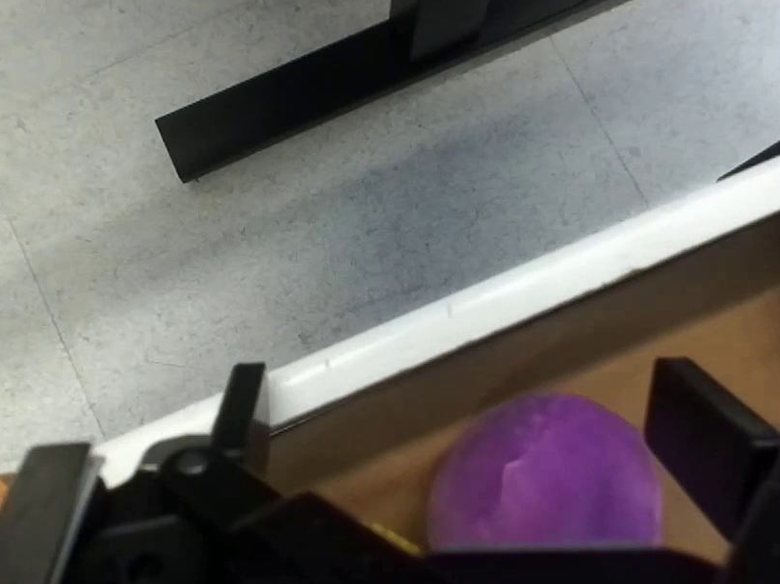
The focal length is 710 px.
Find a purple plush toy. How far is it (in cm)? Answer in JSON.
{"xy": [546, 480], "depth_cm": 17.4}
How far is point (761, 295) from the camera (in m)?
0.23
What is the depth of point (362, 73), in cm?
71.9
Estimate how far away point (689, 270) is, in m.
0.24
